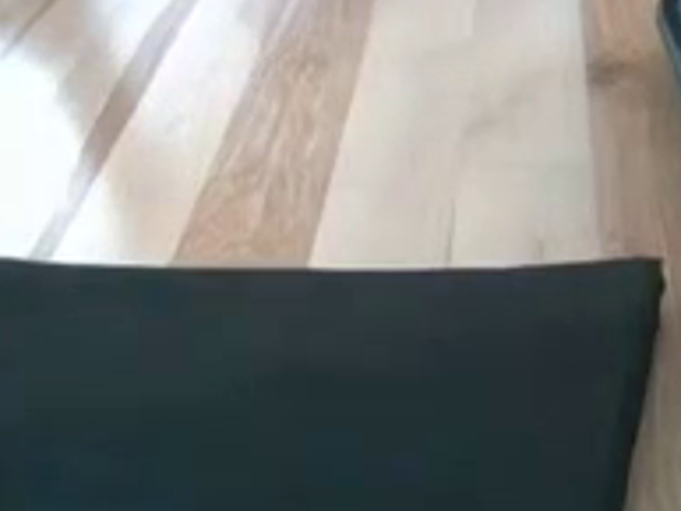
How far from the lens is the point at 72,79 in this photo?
0.513m

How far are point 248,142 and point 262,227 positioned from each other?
62 mm

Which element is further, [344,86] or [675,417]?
[344,86]

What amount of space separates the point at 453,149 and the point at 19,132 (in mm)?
185

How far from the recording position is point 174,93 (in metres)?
0.478

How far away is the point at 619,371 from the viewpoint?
0.902 ft

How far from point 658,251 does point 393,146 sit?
0.115m

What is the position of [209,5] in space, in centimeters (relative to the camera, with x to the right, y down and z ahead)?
(-6.0, -11.5, 55.6)

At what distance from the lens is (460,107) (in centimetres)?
42.3

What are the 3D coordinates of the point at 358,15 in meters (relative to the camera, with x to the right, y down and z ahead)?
(0.009, -0.102, 0.511)

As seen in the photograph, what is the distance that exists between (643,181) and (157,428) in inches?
6.71

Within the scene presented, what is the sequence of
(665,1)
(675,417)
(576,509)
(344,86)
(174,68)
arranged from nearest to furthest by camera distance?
1. (576,509)
2. (675,417)
3. (665,1)
4. (344,86)
5. (174,68)

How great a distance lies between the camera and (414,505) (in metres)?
0.251

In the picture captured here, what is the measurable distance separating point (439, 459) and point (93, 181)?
0.213 meters

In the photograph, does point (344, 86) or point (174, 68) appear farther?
point (174, 68)

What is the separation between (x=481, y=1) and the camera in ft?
1.645

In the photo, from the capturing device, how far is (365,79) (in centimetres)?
45.8

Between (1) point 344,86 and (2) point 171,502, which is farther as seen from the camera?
(1) point 344,86

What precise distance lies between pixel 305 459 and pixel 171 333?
0.241ft

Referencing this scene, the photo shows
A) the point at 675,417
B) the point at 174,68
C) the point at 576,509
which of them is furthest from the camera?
the point at 174,68

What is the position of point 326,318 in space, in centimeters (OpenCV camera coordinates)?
(-0.4, 1.8, 32.0)

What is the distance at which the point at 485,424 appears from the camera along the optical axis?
269mm

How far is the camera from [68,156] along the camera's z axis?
0.449 metres
